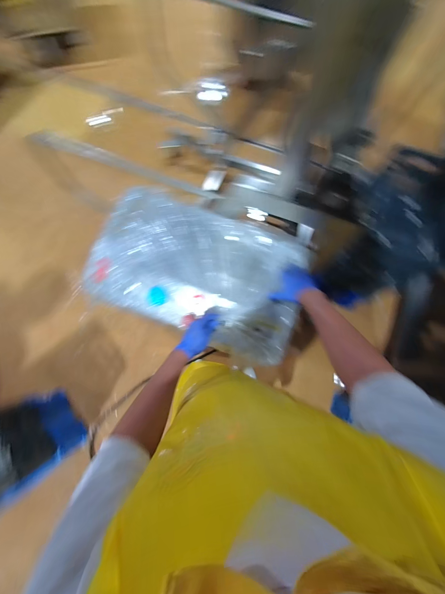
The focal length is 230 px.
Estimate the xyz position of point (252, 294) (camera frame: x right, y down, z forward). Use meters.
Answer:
(0.094, -0.007, 0.728)

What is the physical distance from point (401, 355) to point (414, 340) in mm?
122

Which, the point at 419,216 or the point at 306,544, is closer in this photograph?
the point at 306,544

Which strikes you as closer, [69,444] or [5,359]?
[69,444]

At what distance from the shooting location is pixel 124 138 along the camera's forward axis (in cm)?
210.8

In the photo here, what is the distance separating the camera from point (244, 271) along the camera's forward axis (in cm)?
74.6

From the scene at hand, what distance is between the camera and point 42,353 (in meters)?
1.495

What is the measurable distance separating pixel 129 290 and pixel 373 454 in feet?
2.300

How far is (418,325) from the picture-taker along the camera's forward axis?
142.7 cm

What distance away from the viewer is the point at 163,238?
0.761m

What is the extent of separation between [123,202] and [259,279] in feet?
1.772

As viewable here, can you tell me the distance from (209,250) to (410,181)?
108.4cm

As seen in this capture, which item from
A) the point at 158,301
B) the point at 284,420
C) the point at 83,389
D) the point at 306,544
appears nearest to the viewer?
the point at 306,544

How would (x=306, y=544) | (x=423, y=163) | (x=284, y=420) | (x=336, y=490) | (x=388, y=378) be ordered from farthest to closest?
1. (x=423, y=163)
2. (x=388, y=378)
3. (x=284, y=420)
4. (x=336, y=490)
5. (x=306, y=544)

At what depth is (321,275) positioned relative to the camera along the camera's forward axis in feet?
4.298

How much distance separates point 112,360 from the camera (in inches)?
57.45

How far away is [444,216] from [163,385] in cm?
135.6

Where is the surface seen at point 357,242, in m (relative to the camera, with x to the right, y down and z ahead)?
(0.581, -0.233, 0.984)

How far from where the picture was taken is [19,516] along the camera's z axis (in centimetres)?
153.4

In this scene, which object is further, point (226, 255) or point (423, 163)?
point (423, 163)

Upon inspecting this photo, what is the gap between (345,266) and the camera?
1159mm

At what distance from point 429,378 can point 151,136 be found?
281.4 centimetres

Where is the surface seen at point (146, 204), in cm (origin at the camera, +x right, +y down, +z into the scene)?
(-26.3, -32.0, 79.3)
